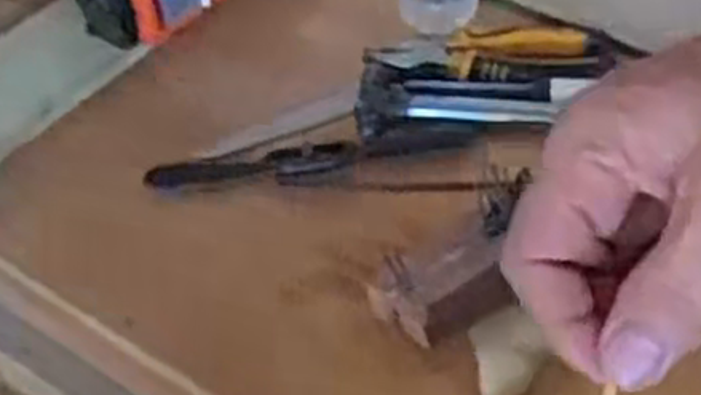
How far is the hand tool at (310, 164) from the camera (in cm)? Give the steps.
Edge pixels: (142, 182), (477, 139)
Actual span across the view ≈ 20.8 cm
Span in pixels = sqrt((477 - 142)^2 + (182 - 139)^2) = 338 px
Focal length ≈ 1160 px
Depth = focal length * actual span / span in pixels = 1160 * 20.8 / 338 = 71.4 cm
